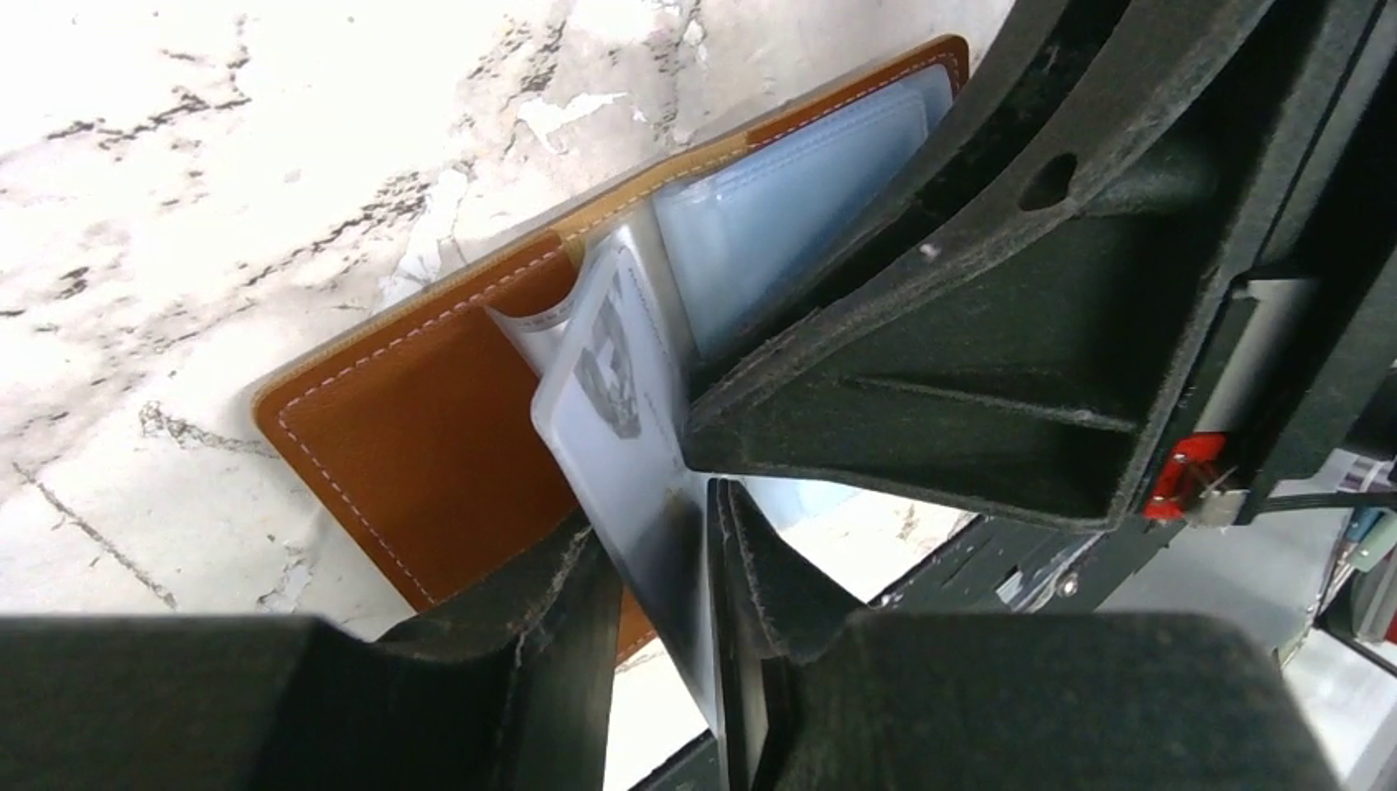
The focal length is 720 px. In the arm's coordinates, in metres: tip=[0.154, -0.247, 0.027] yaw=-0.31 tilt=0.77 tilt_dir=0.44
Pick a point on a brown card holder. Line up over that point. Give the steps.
Brown card holder: pixel (391, 416)
Spot straight below the gripper: (671, 494)
Gap right in the picture: about -0.049 m
Gap up in the picture: about 0.025 m
Picture right, in the arm's axes = (cos(yaw), sin(yaw)) = (cos(-0.31), sin(-0.31)) = (0.952, -0.305)
Picture up, in the arm's axes = (-sin(yaw), cos(yaw)) = (0.305, 0.952)
Move = gap right * picture right + gap up * picture up = -0.049 * (0.952, -0.305) + 0.025 * (0.305, 0.952) = (-0.039, 0.039) m
New position = tip + move = (0.154, -0.247) + (-0.039, 0.039) = (0.115, -0.208) m
Distance to move = sqrt((-0.039)^2 + 0.039^2) = 0.055 m
Already lined up (within 0.02 m)? 0.055 >= 0.02, so no
